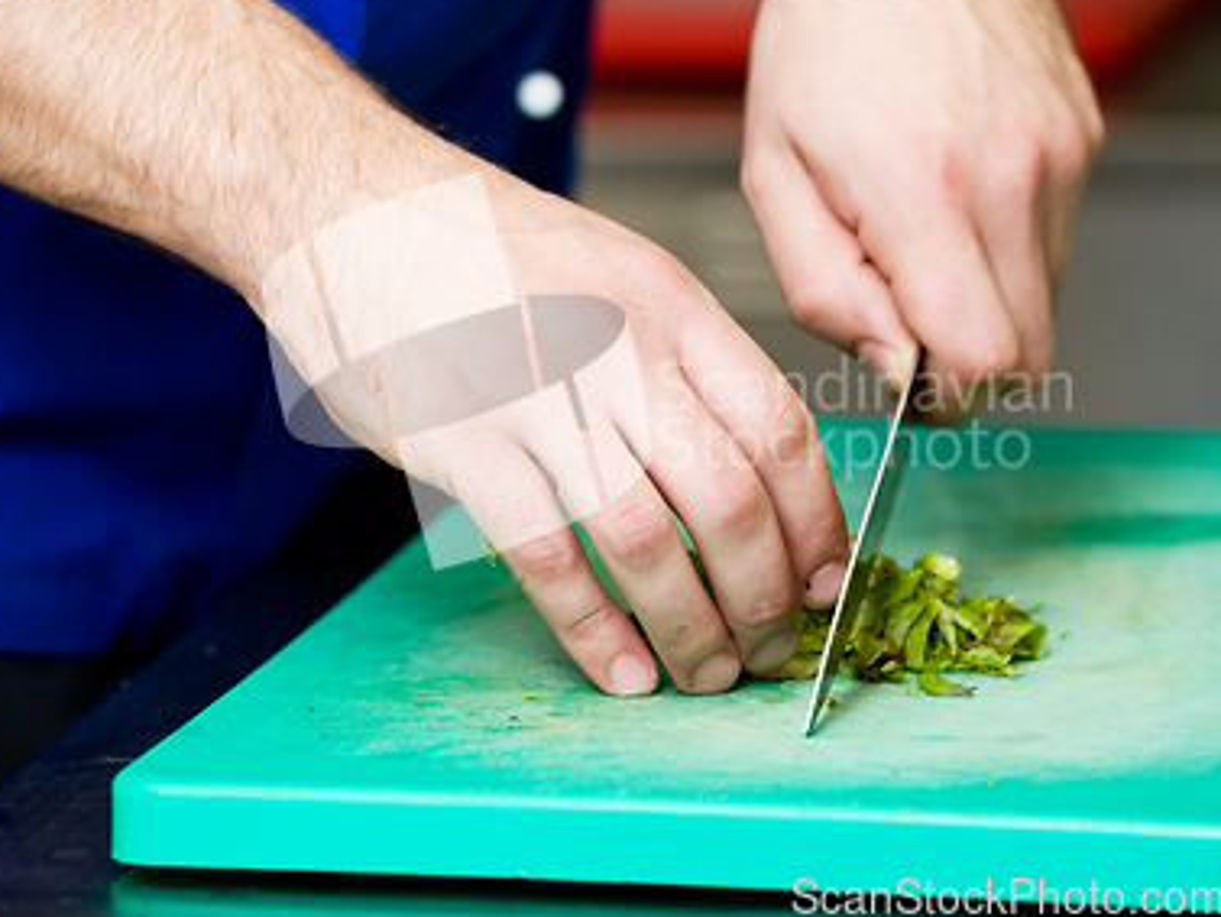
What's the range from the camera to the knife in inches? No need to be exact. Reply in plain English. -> The knife has a depth from the camera of 42 inches.
